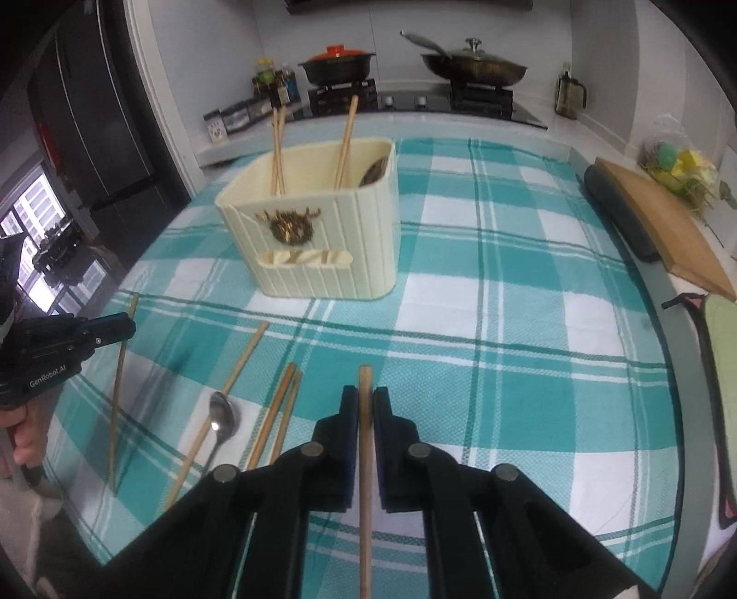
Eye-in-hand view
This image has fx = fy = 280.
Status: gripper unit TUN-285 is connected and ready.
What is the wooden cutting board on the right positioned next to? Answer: The wooden cutting board is next to a dark, elongated object at the edge of the checked cloth.
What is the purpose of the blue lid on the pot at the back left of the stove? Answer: The lid is orange-red, not blue.
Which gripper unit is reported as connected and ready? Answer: TUN-285
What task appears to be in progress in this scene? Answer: Chopsticks appear to be being picked up from the table, probably to be placed in the utensil holder.
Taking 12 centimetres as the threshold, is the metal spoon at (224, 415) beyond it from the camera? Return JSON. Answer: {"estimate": true}
